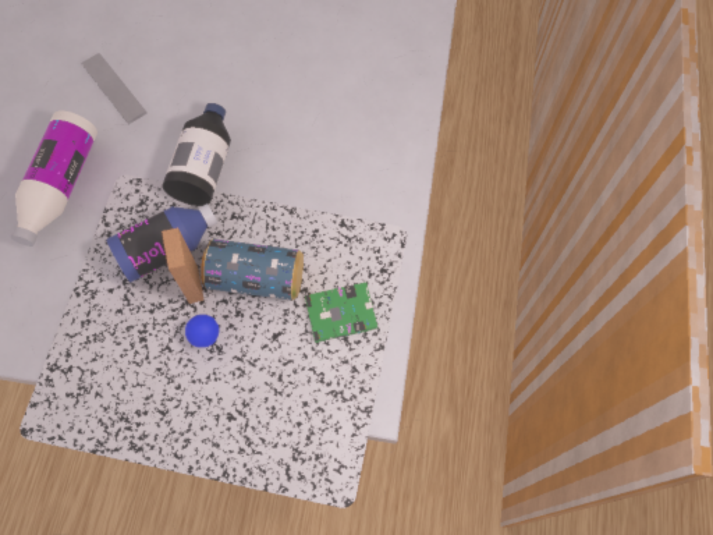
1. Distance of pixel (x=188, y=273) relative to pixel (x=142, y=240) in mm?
96
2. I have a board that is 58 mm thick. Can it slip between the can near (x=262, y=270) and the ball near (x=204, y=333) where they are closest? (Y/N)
N.
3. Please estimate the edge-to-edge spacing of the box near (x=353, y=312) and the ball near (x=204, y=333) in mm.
116
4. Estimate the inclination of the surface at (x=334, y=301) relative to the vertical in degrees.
90
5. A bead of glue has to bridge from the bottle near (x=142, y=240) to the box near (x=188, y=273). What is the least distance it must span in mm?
6
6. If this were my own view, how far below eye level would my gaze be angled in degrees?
67
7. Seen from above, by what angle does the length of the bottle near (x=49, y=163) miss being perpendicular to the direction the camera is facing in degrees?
77
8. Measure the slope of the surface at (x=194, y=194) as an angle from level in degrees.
90
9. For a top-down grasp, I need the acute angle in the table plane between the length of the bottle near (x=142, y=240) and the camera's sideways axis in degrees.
31
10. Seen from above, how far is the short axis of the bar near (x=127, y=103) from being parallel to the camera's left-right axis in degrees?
39
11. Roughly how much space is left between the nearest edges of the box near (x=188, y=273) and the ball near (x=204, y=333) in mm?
27
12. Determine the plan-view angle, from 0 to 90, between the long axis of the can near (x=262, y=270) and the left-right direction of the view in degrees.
8
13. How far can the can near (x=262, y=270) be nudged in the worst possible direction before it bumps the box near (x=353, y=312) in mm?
8
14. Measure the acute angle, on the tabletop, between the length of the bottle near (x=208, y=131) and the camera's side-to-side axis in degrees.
78
